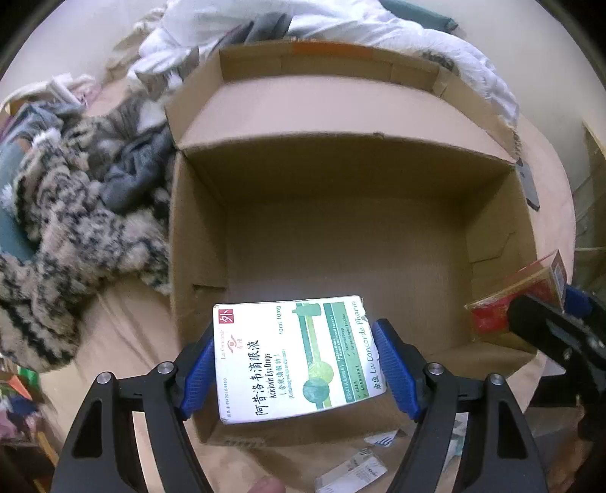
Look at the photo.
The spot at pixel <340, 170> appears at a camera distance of 6 in.
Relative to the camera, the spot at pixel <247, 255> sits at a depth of 8 in.
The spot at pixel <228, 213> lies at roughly 8 in from the camera.
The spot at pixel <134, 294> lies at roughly 7 in from the camera.
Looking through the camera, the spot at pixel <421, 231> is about 8 in away.
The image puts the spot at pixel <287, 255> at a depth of 8 in.
